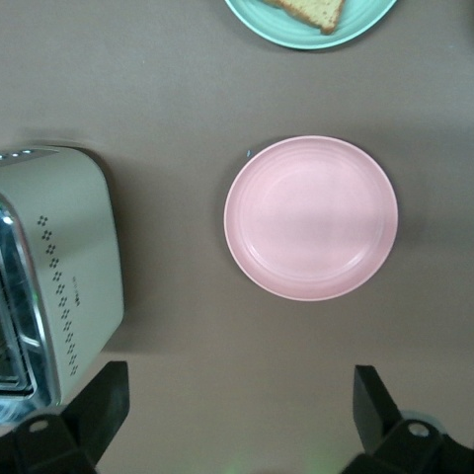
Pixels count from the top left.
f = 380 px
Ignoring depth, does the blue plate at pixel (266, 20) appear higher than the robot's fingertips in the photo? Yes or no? Yes.
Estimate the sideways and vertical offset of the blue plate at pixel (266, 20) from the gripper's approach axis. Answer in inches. Right: 0.4 inches, up: 10.4 inches.
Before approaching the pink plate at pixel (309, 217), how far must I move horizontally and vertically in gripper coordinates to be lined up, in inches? Right: 2.5 inches, up: 2.5 inches.
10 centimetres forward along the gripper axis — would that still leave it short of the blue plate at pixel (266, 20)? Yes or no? Yes.
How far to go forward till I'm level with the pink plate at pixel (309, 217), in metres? 0.303 metres.
